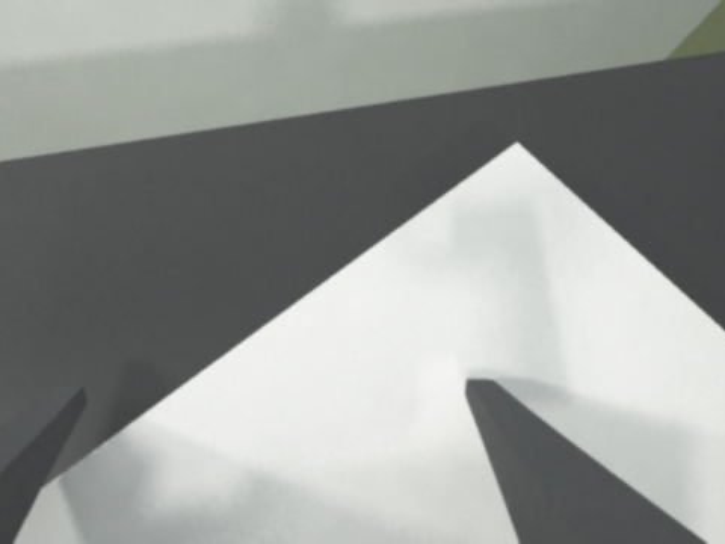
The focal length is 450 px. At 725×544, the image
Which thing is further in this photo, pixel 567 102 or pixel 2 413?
pixel 567 102

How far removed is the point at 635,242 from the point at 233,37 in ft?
1.72

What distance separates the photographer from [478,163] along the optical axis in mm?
180

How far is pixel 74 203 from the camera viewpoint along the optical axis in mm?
145

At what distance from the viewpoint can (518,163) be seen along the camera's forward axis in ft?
0.50

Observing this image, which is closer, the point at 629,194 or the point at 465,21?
the point at 629,194

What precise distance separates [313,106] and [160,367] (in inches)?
25.02

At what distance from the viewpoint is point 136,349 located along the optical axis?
0.13 m

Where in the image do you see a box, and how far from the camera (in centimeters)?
(397, 422), 11.4 centimeters

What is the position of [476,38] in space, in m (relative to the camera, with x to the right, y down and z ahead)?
(0.166, -0.343, 0.681)

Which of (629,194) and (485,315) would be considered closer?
(485,315)

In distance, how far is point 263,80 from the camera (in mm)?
618

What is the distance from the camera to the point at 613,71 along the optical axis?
213 millimetres

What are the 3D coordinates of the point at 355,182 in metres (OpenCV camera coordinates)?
(-0.003, -0.033, 0.167)

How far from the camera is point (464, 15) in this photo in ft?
2.08

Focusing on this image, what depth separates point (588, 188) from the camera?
0.604ft

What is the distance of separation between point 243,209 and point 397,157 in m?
0.06

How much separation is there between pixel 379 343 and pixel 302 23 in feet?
1.81
